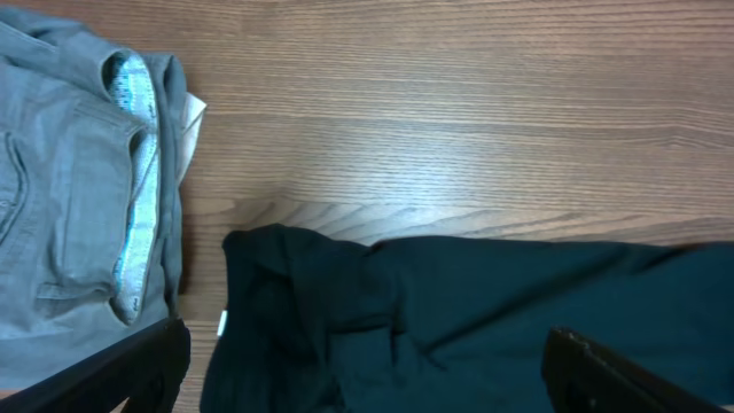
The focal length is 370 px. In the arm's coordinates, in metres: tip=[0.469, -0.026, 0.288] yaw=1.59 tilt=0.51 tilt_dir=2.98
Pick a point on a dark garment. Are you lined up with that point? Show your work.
Dark garment: at (398, 326)
Going straight down, the gripper lands at: (338, 254)
Offset right in the picture ~ 0.061 m
Offset up in the picture ~ -0.072 m
Picture right, in the arm's axes = (cos(yaw), sin(yaw)) = (cos(1.59), sin(1.59)) = (-0.019, 1.000)
Picture up, in the arm's axes = (-sin(yaw), cos(yaw)) = (-1.000, -0.019)
Move = offset right * picture right + offset up * picture up = 0.061 * (-0.019, 1.000) + (-0.072) * (-1.000, -0.019) = (0.071, 0.062) m
New position = tip + move = (0.469, -0.026) + (0.071, 0.062) = (0.540, 0.036) m
Length of the move = sqrt(0.071**2 + 0.062**2) = 0.094 m
Lined up (within 0.02 m)? 0.094 >= 0.02, so no
